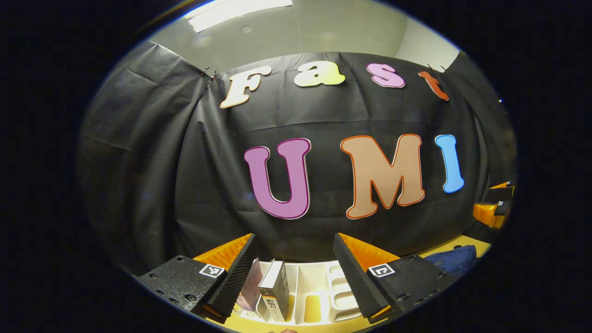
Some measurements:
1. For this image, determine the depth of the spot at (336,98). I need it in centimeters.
53.1
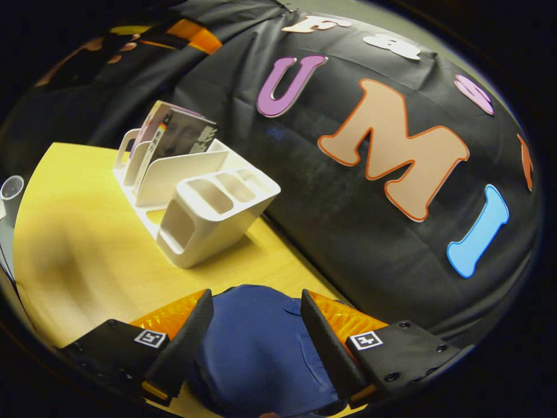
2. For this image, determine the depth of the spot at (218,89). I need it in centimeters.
59.6
